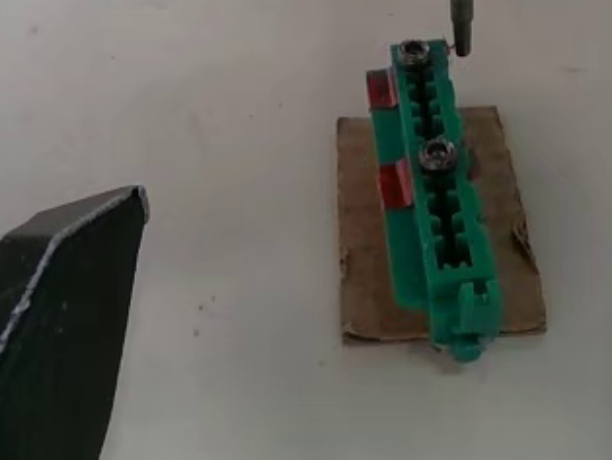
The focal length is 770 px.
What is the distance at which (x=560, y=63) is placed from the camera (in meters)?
0.131

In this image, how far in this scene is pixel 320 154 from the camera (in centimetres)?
12.6

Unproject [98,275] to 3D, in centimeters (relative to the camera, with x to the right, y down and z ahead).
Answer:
(-2.3, 0.5, 8.6)

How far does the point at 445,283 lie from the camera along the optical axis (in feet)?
0.311

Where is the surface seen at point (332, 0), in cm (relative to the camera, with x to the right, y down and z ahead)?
(0.5, -4.5, 14.7)

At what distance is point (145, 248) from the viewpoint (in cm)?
11.9

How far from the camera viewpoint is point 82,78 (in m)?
0.142

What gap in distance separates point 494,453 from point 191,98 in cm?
7.8

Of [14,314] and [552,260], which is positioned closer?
[14,314]

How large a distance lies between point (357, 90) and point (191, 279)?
4.4 centimetres

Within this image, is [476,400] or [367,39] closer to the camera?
[476,400]

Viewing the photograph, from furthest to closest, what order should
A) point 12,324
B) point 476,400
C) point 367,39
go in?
point 367,39 → point 476,400 → point 12,324

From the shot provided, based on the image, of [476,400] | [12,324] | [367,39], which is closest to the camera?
[12,324]

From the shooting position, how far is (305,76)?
136mm

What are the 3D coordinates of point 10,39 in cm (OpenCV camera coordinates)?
(-5.8, -3.7, 15.1)

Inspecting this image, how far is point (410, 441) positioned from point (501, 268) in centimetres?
2.7

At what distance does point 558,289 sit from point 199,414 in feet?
0.168

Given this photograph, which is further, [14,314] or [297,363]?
[297,363]

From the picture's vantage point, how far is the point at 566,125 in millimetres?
122

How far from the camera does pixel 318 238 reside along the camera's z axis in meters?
0.116

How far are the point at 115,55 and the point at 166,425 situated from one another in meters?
0.074

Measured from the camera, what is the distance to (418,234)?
3.97 inches

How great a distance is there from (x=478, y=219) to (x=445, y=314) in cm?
1.3
